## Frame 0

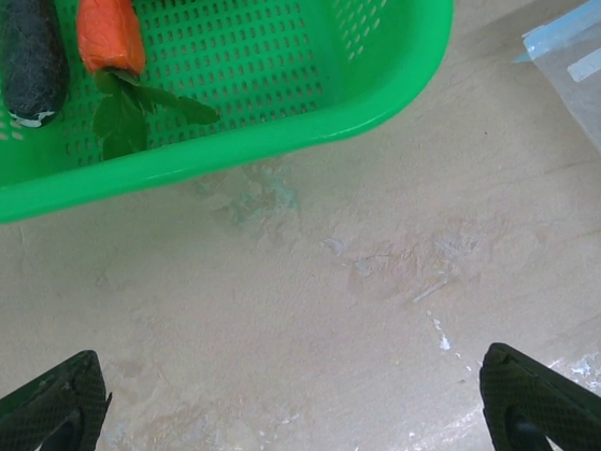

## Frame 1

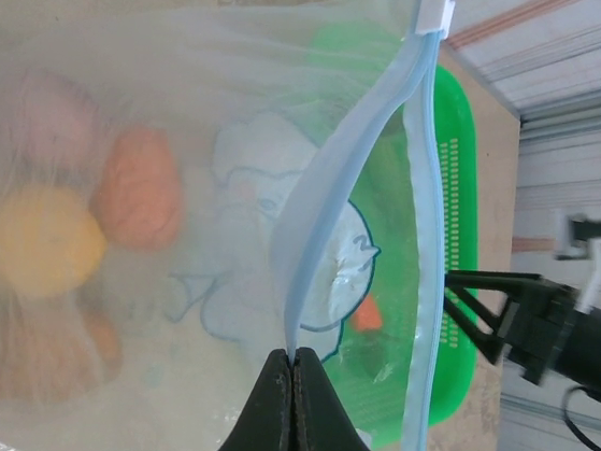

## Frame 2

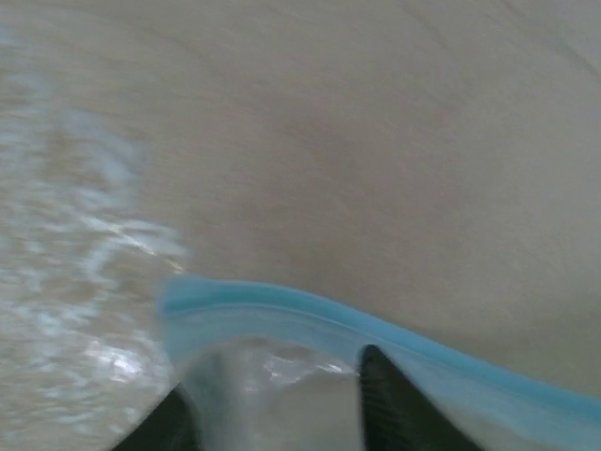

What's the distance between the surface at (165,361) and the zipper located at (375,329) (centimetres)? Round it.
5 centimetres.

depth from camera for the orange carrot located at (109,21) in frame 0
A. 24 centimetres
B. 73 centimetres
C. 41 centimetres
A

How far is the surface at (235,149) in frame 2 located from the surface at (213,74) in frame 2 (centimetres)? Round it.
2 centimetres.

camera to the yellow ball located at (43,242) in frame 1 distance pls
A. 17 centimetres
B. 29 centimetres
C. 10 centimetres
B

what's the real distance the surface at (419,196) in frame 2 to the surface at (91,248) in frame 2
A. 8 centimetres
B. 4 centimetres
A

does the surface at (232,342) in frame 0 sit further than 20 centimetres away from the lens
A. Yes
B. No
A

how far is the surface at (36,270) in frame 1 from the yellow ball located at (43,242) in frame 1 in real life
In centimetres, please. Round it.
2 centimetres.

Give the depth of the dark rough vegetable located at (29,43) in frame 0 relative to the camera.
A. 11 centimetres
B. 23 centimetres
B

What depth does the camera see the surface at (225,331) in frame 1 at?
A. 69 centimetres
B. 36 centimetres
B

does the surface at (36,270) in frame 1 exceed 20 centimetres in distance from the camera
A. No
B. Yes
B

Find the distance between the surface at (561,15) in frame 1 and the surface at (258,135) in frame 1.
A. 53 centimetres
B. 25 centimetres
A

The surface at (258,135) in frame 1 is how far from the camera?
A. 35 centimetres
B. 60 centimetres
A

